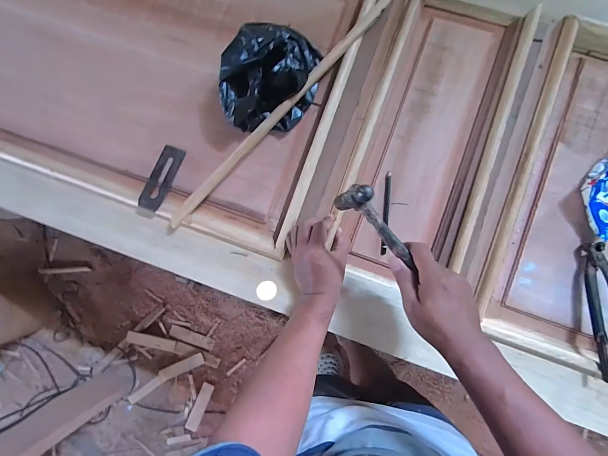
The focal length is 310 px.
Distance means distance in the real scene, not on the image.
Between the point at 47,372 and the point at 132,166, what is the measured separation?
4.745 feet

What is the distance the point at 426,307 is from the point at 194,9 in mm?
719

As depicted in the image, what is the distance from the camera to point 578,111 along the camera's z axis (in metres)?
0.57

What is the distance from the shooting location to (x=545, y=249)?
55.0cm

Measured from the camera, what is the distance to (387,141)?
23.12 inches

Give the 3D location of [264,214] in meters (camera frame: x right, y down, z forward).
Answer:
(-0.074, -0.026, 0.590)

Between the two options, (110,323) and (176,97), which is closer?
(176,97)

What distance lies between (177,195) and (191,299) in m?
0.93

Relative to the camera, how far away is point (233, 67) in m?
0.52

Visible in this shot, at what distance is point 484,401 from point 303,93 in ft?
1.76

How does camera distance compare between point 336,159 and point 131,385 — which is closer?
point 336,159

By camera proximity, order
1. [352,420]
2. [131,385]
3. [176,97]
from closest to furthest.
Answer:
[352,420], [176,97], [131,385]

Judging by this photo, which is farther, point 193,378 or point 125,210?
point 193,378

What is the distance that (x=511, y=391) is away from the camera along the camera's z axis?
13.60 inches

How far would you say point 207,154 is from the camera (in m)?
0.61

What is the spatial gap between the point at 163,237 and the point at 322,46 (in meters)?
0.48

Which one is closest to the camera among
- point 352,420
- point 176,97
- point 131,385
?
point 352,420

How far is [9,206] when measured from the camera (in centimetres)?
61.5

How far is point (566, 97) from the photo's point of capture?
0.57 meters

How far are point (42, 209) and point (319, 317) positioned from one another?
58.1 cm

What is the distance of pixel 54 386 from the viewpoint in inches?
56.88

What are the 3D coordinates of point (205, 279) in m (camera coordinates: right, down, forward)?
(-0.183, 0.095, 0.575)

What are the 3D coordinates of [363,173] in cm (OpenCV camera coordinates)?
(11.1, -10.2, 58.3)
